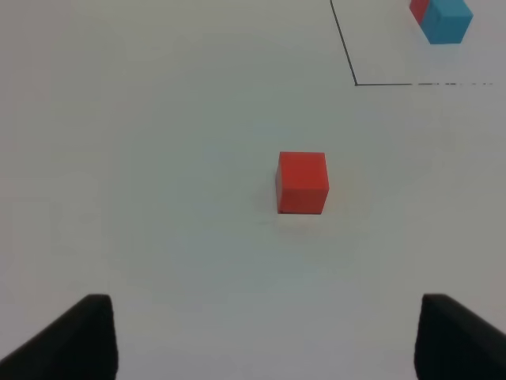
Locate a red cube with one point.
<302, 182>
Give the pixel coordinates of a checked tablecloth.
not in view
